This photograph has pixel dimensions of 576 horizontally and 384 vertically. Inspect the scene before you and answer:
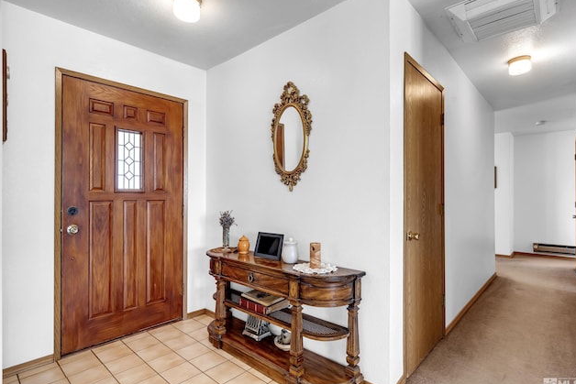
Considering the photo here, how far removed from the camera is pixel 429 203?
2.43 m

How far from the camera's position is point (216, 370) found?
2.17m

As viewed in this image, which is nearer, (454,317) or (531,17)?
(531,17)

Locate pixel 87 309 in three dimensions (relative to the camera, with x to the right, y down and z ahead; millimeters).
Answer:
(-1562, 915, 2452)

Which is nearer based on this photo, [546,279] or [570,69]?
[570,69]

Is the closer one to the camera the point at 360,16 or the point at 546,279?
the point at 360,16

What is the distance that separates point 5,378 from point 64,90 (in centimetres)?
202

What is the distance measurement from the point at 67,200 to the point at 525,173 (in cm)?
780

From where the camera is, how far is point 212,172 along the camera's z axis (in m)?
3.18

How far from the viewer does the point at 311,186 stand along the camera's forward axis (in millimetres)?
2281

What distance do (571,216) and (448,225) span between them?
16.8 ft

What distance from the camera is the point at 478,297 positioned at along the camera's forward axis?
3.74 m

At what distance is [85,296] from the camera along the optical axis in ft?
8.02

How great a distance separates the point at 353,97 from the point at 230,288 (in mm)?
1956

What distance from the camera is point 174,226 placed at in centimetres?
300

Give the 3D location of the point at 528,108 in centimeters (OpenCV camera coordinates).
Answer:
(350, -121, 459)

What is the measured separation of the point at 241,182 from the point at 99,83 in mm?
1387

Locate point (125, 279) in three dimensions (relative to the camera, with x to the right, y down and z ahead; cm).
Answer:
(-138, 75, 266)

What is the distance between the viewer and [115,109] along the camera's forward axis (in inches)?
103

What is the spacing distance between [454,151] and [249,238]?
2.09 metres

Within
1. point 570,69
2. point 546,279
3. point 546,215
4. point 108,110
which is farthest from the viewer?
point 546,215

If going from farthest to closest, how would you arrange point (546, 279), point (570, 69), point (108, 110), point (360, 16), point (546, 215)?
point (546, 215)
point (546, 279)
point (570, 69)
point (108, 110)
point (360, 16)

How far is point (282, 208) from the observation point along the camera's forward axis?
98.2 inches
